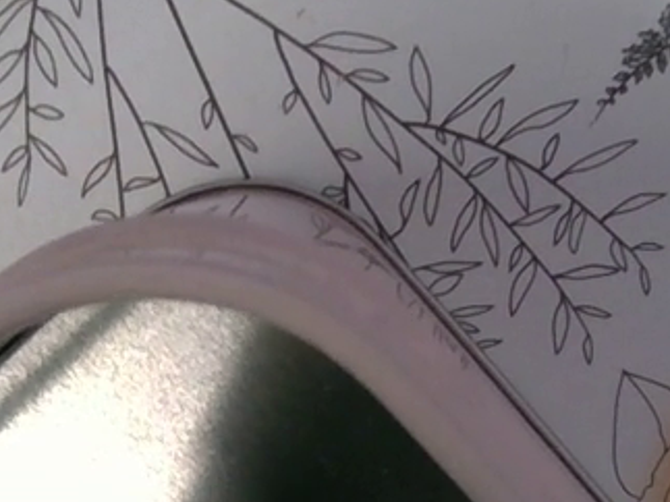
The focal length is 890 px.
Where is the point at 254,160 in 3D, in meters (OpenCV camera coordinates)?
(-0.009, -0.010, 0.103)

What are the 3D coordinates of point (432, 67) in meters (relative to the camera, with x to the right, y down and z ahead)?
(0.011, -0.020, 0.102)

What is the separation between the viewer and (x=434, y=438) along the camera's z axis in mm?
104

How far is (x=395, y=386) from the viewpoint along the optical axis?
10.2 cm

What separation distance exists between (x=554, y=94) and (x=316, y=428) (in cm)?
4.7

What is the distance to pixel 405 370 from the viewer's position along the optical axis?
0.102m

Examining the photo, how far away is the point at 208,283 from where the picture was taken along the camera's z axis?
0.101 meters

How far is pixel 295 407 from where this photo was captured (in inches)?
4.10

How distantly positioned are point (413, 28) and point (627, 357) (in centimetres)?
4.6

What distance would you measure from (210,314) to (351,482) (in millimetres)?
26

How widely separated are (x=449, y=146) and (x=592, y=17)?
2.1cm

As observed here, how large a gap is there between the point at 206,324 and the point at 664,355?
5.4cm

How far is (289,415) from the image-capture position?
0.104 meters

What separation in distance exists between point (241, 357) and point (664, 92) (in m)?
0.056

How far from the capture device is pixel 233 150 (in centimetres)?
10.3

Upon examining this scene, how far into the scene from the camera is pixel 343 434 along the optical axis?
10.4cm

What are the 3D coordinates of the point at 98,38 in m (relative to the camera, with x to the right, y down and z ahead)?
(-0.027, -0.024, 0.101)

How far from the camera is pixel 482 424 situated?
0.105 meters
